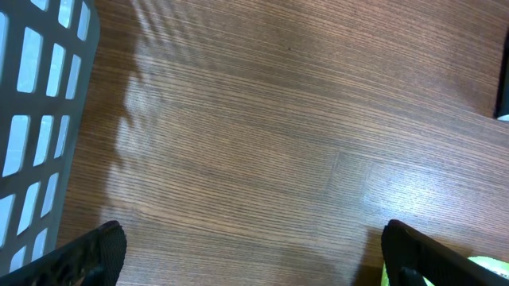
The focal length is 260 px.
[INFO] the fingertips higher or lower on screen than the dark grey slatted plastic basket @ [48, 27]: lower
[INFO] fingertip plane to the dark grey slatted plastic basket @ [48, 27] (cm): 7.8
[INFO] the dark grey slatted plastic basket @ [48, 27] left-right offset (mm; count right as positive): -109
